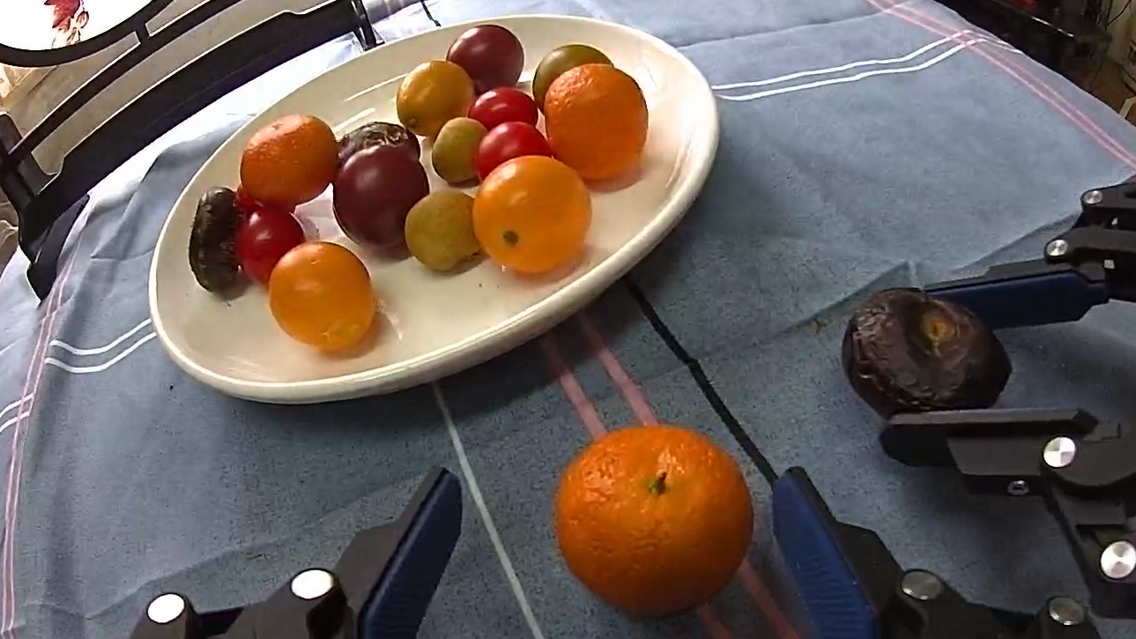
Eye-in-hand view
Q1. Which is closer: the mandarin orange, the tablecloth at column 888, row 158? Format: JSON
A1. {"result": "mandarin orange"}

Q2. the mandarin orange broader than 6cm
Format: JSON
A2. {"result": false}

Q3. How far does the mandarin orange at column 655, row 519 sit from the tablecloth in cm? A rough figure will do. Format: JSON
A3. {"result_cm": 20}

